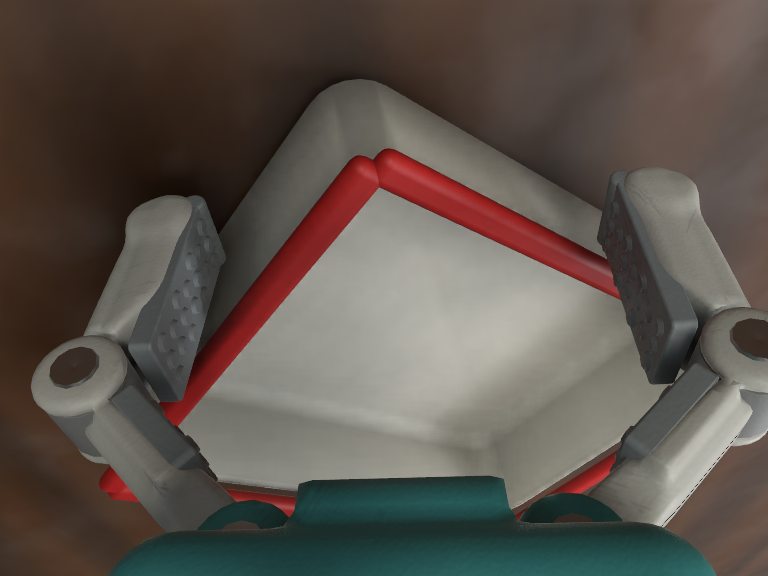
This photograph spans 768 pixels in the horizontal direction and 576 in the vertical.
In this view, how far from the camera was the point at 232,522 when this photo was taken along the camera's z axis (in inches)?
2.91

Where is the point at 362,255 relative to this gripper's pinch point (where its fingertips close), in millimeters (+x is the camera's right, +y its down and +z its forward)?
(-9, 6, 33)

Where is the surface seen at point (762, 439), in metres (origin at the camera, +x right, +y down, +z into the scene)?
(0.173, 0.069, 0.299)

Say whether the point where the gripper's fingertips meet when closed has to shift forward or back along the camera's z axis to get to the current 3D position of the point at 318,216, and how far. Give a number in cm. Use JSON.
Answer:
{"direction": "back", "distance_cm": 2.2}

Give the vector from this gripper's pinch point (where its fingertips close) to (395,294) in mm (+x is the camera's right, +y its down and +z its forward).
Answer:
(-1, 15, 46)

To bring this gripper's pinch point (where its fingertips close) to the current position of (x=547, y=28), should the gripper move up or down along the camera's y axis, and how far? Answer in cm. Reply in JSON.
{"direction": "up", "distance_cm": 3.5}

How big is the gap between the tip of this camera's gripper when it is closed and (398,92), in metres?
0.03

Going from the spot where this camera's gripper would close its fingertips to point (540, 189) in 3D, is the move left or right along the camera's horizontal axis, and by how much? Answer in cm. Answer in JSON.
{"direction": "right", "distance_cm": 2.9}

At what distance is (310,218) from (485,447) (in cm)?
15.4

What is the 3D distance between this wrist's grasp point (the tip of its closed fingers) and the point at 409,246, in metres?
0.03

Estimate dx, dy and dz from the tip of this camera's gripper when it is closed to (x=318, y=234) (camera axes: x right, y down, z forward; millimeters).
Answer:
(-14, 6, -20)

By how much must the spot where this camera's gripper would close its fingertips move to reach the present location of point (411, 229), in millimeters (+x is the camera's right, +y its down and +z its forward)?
(2, 0, 30)

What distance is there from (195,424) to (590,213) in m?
0.11

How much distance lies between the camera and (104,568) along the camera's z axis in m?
0.26

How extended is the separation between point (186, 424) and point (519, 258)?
0.09 metres

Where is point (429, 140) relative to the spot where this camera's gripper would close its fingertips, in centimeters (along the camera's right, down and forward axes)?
(0.4, -1.2, -0.6)

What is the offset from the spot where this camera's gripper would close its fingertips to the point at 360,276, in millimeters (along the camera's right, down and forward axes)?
(-10, 11, 38)

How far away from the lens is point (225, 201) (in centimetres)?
13.6

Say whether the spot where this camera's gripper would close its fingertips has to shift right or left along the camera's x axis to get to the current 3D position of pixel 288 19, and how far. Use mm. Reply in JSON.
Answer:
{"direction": "left", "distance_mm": 20}

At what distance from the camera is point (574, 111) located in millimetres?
138
